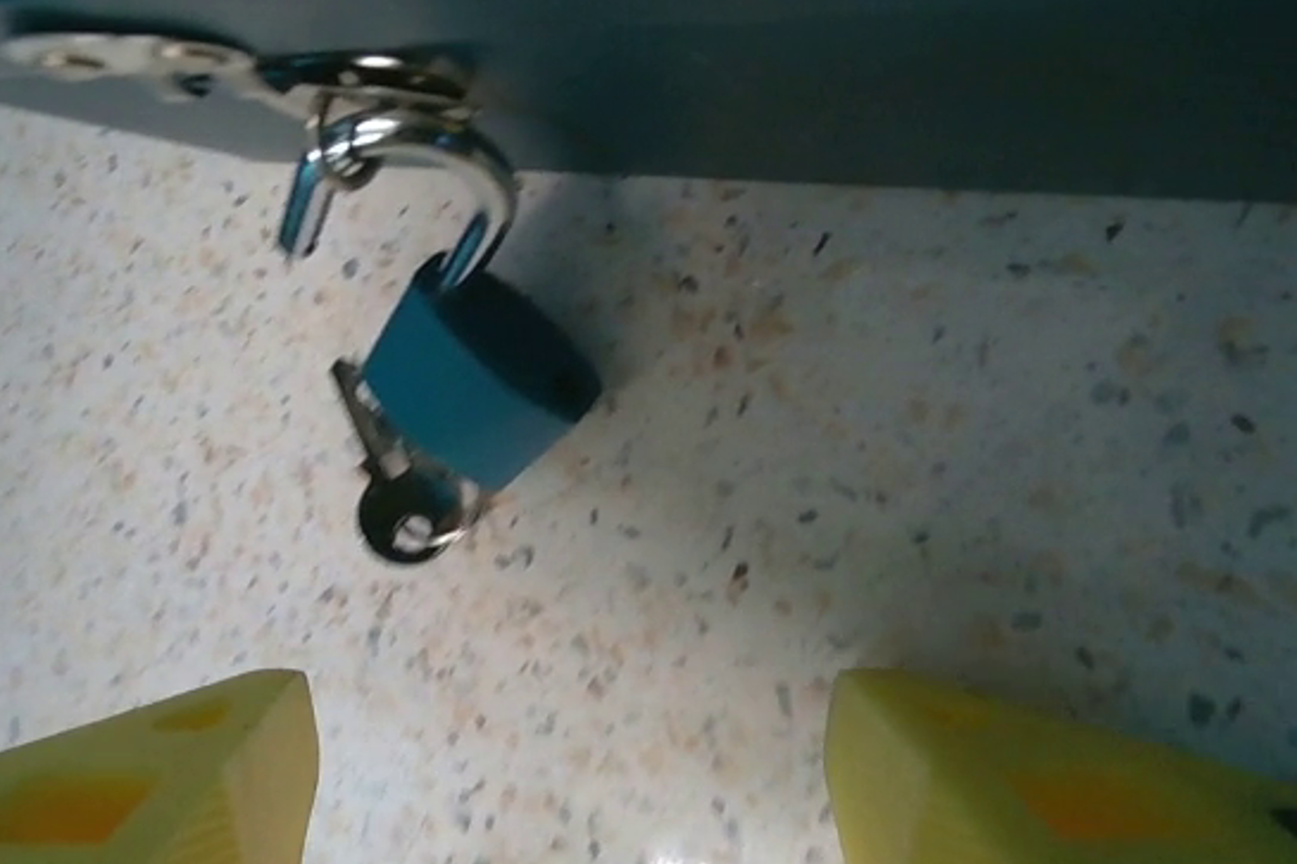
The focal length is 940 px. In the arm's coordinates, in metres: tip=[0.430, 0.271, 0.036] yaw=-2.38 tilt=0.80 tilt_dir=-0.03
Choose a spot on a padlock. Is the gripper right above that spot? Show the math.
Padlock: pixel (477, 382)
Where the gripper would land: (676, 673)
Gap right in the image ≈ -0.012 m
Gap up in the image ≈ 0.034 m
Image right, in the arm's axes = (cos(yaw), sin(yaw)) = (cos(-2.38), sin(-2.38)) = (-0.724, -0.690)
Image up, in the arm's axes = (-sin(yaw), cos(yaw)) = (0.690, -0.724)
Move = gap right × image right + gap up × image up = -0.012 × (-0.724, -0.690) + 0.034 × (0.690, -0.724) = (0.032, -0.016) m
Goal = tip + move = (0.430, 0.271) + (0.032, -0.016) = (0.462, 0.255) m
Distance to move = √(0.032² + (-0.016)²) = 0.036 m
Lined up (within 0.02 m)? 0.036 ≥ 0.02, so no
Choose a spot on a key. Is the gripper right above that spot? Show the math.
Key: pixel (405, 493)
Where the gripper would land: (676, 673)
Gap right in the image ≈ -0.039 m
Gap up in the image ≈ 0.020 m
Image right, in the arm's axes = (cos(yaw), sin(yaw)) = (cos(-2.38), sin(-2.38)) = (-0.724, -0.690)
Image up, in the arm's axes = (-sin(yaw), cos(yaw)) = (0.690, -0.724)
Move = gap right × image right + gap up × image up = -0.039 × (-0.724, -0.690) + 0.020 × (0.690, -0.724) = (0.042, 0.012) m
Goal = tip + move = (0.430, 0.271) + (0.042, 0.012) = (0.472, 0.283) m
Distance to move = √(0.042² + 0.012²) = 0.044 m
Lined up (within 0.02 m)? 0.044 ≥ 0.02, so no
